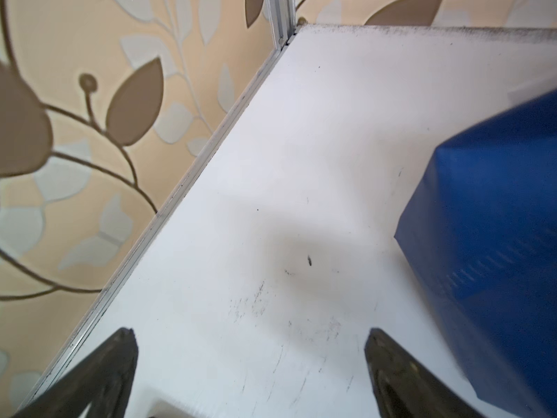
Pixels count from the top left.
Input: which way to nudge the arm for the blue bag at (502, 235), left or right
Output: right
Input: Estimate how far from the lens the blue bag at (502, 235) is.
Output: about 9.6 centimeters
